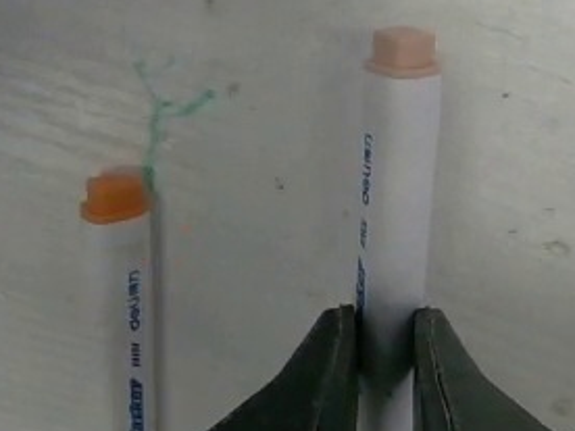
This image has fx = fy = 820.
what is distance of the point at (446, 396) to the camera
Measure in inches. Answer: Maybe 4.1 inches.
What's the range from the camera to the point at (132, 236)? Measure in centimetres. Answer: Approximately 16.6 centimetres.
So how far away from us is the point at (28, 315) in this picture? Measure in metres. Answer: Somewhere near 0.174 metres.
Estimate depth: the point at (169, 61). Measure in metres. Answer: 0.157 metres from the camera.
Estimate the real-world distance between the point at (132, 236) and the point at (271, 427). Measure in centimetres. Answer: 8.0 centimetres or so.
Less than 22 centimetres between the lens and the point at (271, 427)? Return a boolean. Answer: True
